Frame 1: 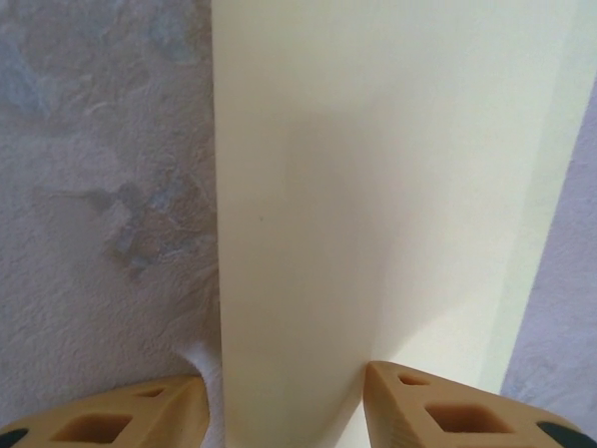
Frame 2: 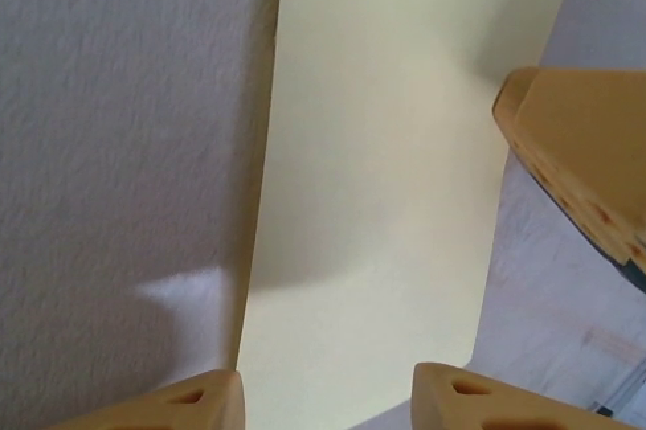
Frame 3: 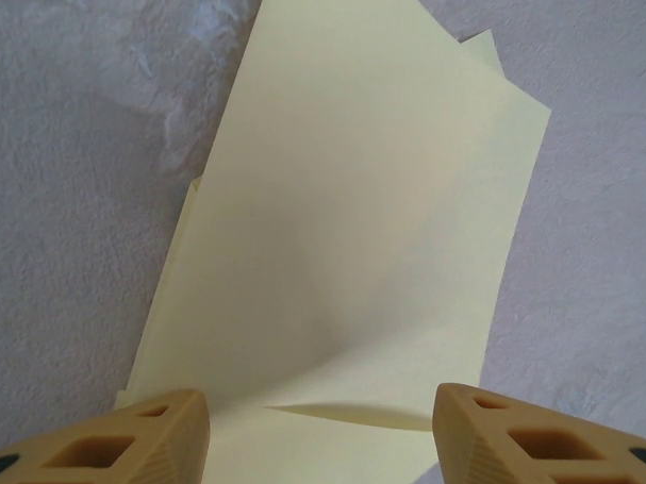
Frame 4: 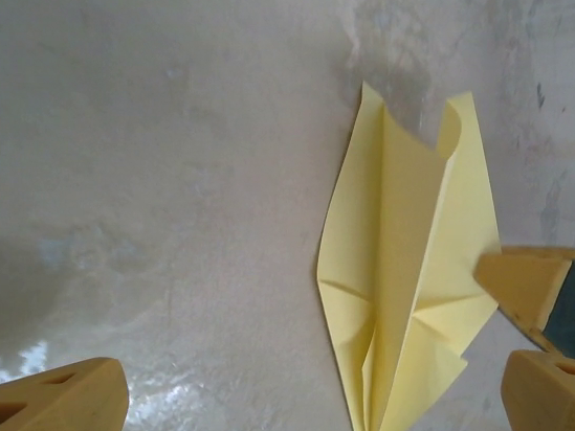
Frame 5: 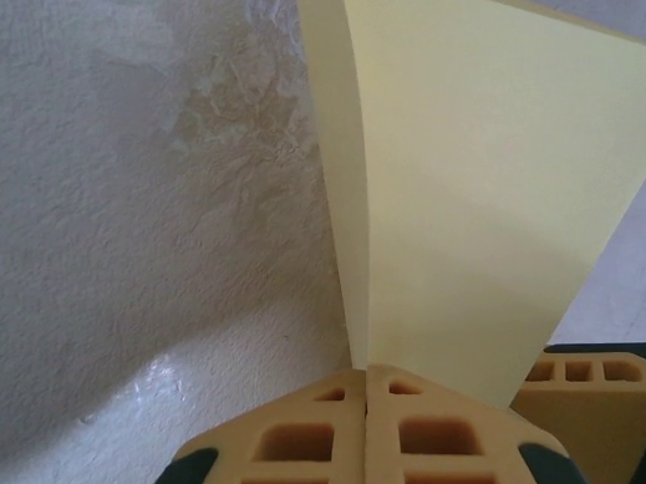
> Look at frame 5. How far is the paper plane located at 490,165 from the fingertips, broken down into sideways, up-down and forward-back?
Travel 3.3 centimeters right, 2.7 centimeters up and 5.1 centimeters forward.
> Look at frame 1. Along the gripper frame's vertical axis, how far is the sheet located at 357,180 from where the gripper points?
That's 5.2 centimeters up, gripper frame.
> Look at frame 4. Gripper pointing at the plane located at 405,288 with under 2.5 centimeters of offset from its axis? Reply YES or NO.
NO
